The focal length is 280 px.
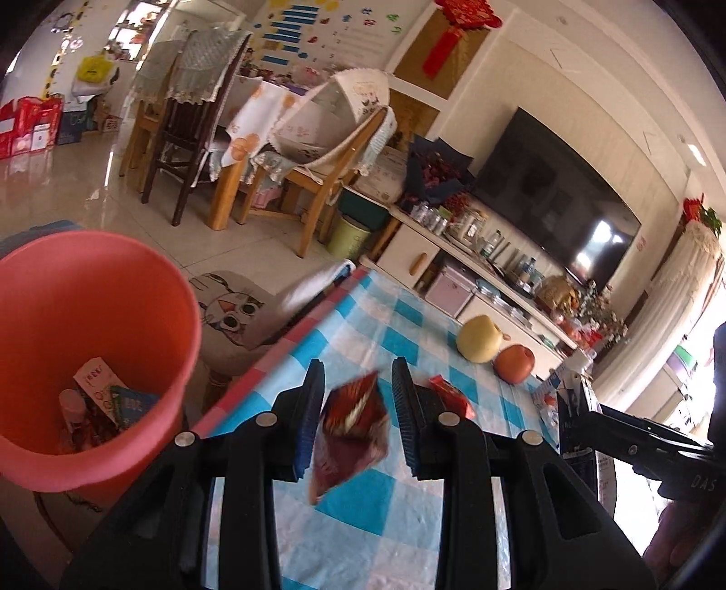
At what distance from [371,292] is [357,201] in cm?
121.6

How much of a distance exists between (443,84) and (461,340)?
5.688ft

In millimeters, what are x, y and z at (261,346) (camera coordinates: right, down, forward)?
(-128, 66, 349)

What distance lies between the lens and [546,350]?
141.7 centimetres

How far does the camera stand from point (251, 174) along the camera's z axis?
1.294m

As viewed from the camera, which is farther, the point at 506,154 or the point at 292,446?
the point at 506,154

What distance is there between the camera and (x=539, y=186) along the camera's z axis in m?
1.357

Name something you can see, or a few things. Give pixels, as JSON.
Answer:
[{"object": "pink bucket", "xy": [90, 327]}, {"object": "dark red snack wrapper", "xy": [351, 431]}]

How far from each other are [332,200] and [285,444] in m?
1.598

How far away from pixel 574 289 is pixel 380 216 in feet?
4.657

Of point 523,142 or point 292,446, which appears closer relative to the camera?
point 292,446

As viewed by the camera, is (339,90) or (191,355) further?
(339,90)

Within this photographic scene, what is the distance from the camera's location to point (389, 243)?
1.532 m

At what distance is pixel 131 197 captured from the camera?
1083mm

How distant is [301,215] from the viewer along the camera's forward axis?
190.7cm

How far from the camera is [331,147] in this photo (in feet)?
4.033

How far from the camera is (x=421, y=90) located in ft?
4.565

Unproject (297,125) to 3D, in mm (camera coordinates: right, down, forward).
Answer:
(-301, -843, 1160)
